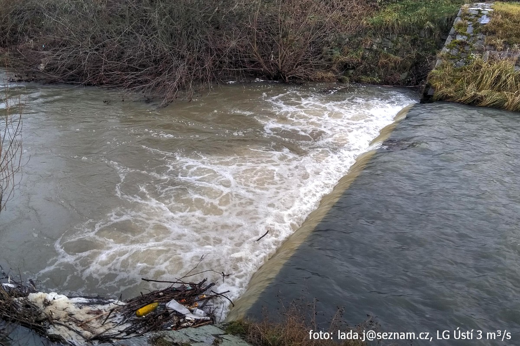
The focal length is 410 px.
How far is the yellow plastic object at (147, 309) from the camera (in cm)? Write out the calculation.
Endpoints: (136, 315), (158, 303)
Real span ≈ 24.6 cm
Span in pixels = √((158 − 136)² + (315 − 303)²) = 25 px
Distance = focal length × real span / span in pixels = 410 × 24.6 / 25 = 403.4 cm
